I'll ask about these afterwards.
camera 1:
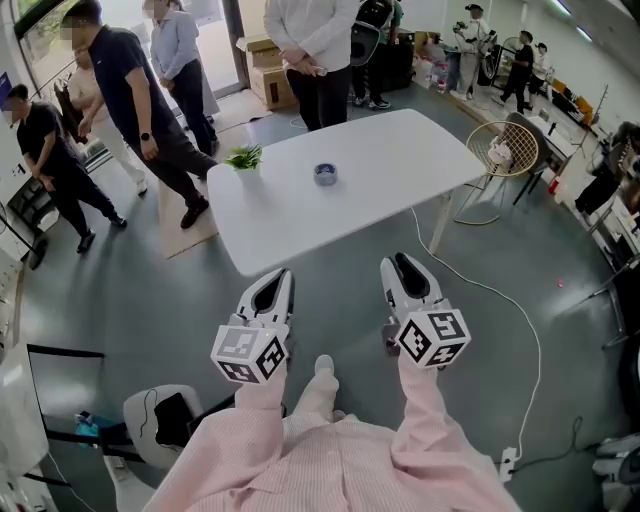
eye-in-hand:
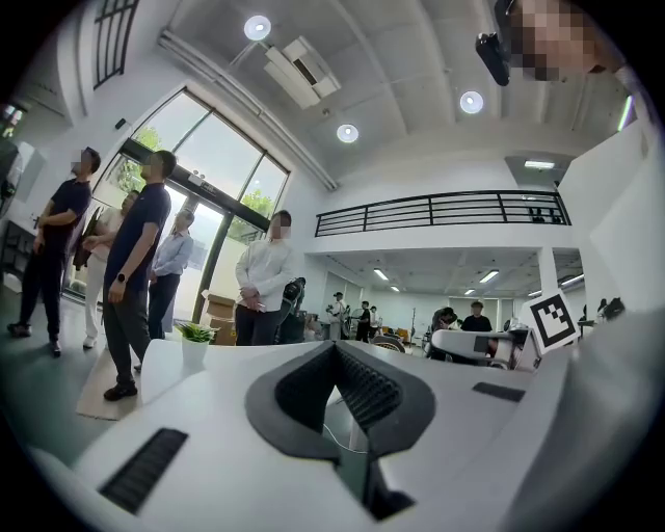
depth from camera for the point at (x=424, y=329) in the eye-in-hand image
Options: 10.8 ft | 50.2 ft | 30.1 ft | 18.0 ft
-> 18.0 ft
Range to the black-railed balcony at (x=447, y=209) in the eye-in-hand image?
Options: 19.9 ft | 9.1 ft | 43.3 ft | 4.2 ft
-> 9.1 ft
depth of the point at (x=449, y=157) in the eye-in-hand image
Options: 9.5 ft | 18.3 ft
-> 9.5 ft
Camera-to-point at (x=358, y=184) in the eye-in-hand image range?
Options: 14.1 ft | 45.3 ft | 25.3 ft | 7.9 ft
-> 14.1 ft
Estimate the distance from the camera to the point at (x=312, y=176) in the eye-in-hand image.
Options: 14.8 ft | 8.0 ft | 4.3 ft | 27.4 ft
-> 14.8 ft
